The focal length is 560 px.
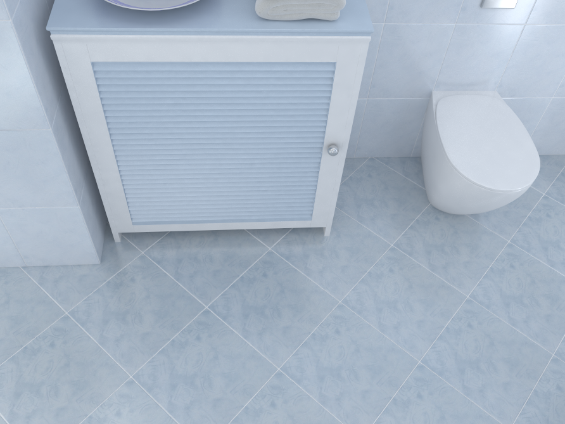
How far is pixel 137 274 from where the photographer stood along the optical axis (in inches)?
79.6

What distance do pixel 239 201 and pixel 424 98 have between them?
0.85 meters

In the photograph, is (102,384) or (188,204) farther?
(188,204)

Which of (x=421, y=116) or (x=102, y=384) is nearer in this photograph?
(x=102, y=384)

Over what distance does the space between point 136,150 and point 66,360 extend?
2.33ft

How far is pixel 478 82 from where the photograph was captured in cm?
215

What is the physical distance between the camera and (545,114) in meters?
2.31

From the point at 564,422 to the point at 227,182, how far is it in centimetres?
132

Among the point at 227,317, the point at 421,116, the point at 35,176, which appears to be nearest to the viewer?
the point at 35,176

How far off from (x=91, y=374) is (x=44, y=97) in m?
0.87

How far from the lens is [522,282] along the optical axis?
6.85 ft

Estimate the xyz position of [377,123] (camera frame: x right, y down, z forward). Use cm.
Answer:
(39, -36, 228)

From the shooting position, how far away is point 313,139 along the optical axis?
175 cm

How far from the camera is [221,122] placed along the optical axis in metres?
1.67

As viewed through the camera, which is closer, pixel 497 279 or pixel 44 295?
pixel 44 295

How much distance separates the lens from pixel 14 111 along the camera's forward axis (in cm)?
145

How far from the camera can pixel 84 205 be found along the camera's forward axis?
183cm

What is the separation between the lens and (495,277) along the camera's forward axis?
6.88 feet

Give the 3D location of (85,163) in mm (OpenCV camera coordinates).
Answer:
(-650, -161, 1855)

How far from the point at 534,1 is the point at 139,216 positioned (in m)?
1.55

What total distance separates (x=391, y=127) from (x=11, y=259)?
1522 millimetres

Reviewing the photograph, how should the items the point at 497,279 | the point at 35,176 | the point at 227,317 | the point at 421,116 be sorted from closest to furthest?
the point at 35,176
the point at 227,317
the point at 497,279
the point at 421,116

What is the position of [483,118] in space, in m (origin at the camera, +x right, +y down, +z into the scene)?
(0.74, -0.35, 2.07)
